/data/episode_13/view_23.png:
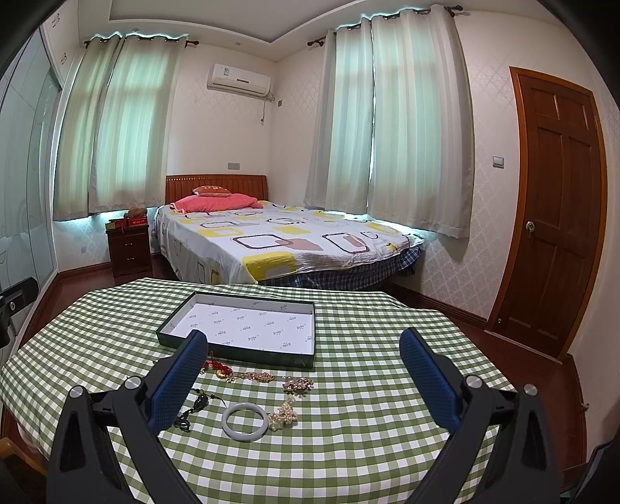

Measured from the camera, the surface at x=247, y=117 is 266 cm away.
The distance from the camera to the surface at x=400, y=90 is 142 cm.
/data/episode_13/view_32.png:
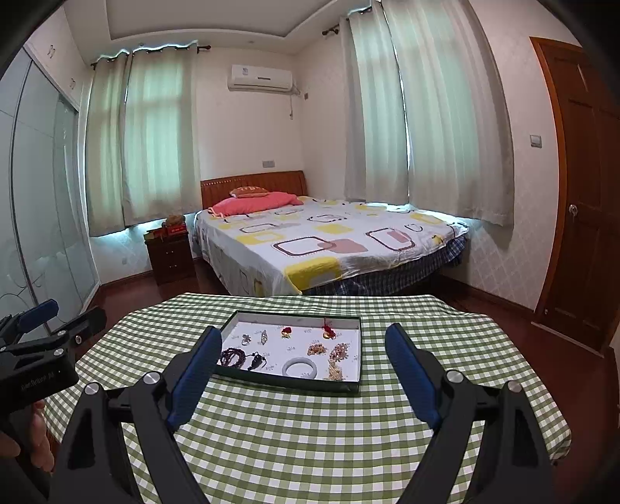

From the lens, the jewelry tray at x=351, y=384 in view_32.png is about 37 cm away.
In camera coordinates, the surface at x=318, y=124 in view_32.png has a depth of 256 cm.
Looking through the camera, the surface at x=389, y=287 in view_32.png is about 108 cm away.
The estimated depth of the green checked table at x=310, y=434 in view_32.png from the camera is 31 cm.
